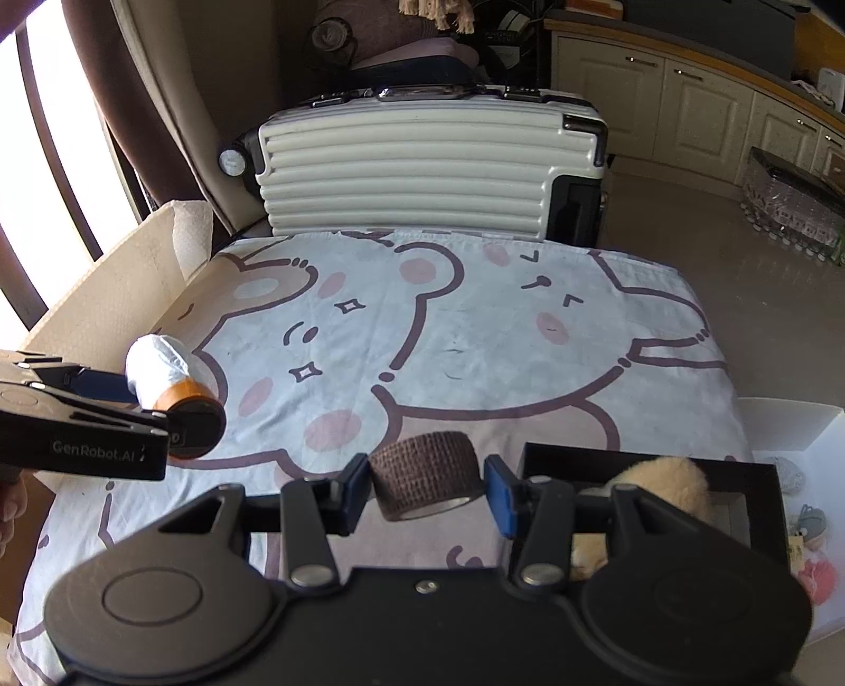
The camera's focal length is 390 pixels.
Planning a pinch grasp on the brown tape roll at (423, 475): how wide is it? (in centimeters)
3.6 cm.
